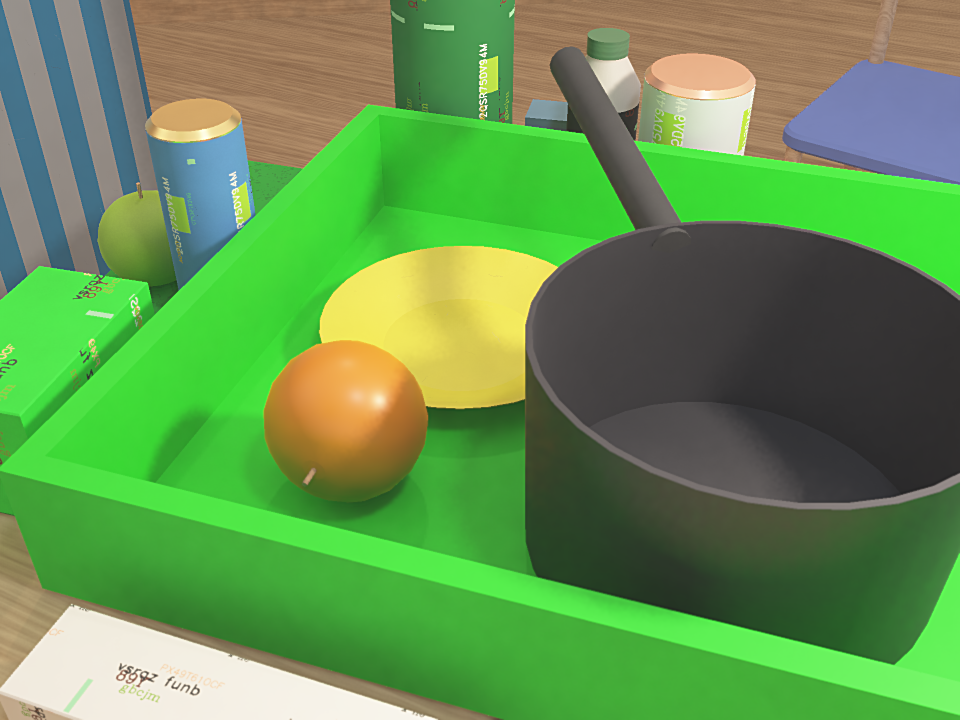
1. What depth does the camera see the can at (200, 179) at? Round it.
58 cm
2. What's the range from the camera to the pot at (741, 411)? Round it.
57 cm
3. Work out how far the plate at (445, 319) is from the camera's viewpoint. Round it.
65 cm
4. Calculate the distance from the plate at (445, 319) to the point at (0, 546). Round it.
28 cm
